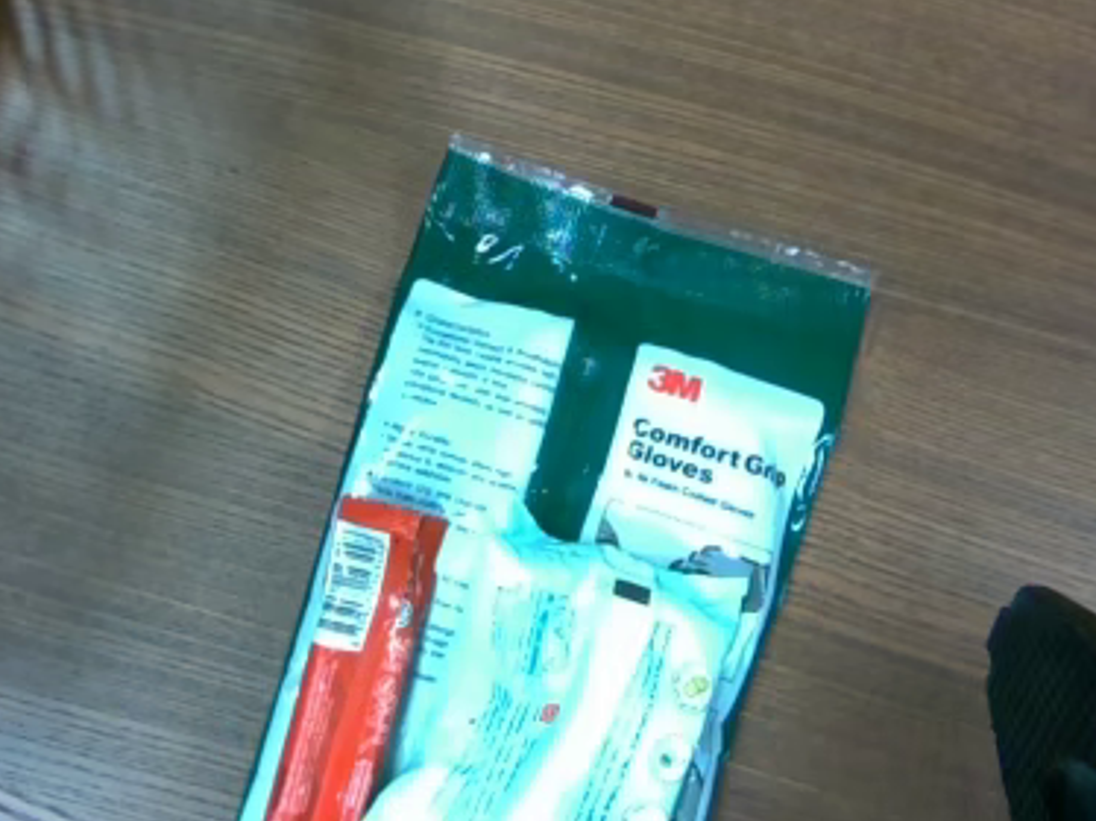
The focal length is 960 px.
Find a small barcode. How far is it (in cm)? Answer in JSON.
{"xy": [361, 546], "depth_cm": 26.3}
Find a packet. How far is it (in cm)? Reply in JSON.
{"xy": [602, 411], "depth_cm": 28.0}
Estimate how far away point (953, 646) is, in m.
0.286
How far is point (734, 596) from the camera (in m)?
0.273
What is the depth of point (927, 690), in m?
0.284
